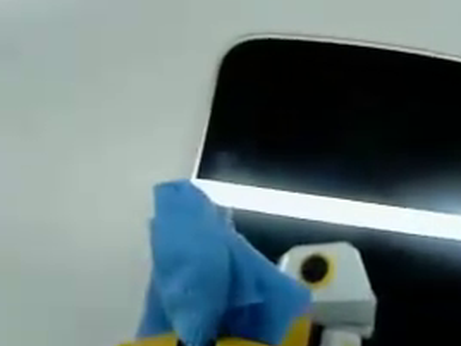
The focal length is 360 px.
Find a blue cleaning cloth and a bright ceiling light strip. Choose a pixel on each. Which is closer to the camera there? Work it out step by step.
Blue cleaning cloth: at (214, 290), depth ≈ 10.2 cm
Bright ceiling light strip: at (286, 203), depth ≈ 13.6 cm
Compare the depths: 10.2 < 13.6
Closer to the camera: blue cleaning cloth
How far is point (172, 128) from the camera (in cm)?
16.7
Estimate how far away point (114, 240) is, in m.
0.16
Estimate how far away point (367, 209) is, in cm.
12.3
